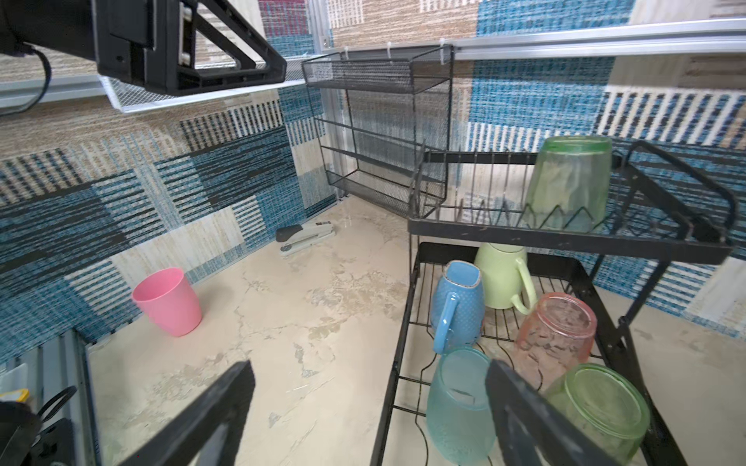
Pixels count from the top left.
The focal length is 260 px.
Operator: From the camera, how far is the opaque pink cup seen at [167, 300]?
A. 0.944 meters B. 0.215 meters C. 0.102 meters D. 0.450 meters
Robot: D
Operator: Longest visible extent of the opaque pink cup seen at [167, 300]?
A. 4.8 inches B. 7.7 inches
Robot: A
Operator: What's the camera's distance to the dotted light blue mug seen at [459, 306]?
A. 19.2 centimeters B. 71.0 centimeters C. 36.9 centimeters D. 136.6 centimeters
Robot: C
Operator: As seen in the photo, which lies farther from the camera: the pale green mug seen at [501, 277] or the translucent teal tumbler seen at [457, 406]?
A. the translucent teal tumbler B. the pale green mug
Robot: B
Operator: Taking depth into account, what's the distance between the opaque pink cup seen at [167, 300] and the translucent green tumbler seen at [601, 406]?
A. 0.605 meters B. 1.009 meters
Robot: A
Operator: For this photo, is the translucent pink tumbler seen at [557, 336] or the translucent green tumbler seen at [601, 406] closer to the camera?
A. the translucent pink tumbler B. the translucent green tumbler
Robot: B
